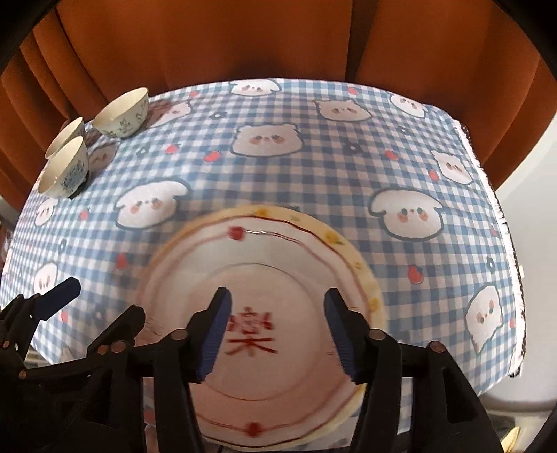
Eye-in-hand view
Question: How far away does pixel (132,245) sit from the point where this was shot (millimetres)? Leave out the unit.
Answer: 218

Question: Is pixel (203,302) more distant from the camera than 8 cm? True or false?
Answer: true

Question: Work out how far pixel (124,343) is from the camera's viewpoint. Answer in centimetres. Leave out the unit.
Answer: 6.4

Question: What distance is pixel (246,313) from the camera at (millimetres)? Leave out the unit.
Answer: 163

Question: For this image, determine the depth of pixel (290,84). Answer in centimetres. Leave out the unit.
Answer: 35.4

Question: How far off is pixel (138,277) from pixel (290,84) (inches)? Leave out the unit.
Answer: 16.9

